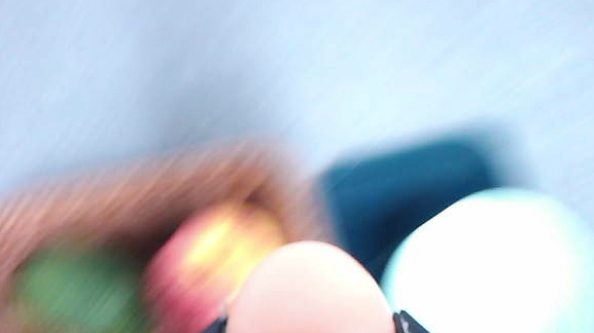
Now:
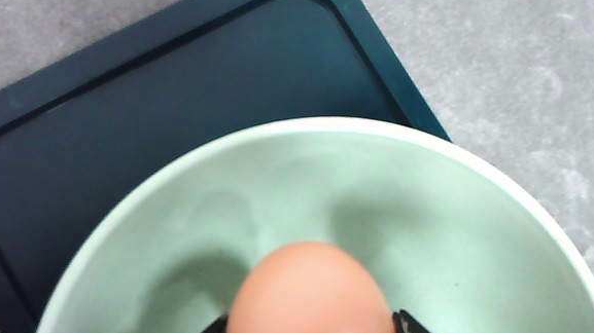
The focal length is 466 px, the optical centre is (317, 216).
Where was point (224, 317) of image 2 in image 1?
on the gripper
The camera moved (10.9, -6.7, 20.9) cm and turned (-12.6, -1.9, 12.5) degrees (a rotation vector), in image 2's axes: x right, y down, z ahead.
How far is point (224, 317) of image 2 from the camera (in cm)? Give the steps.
In image 1: it moves with the camera, so can't triangulate
Depth ≈ 12.5 cm
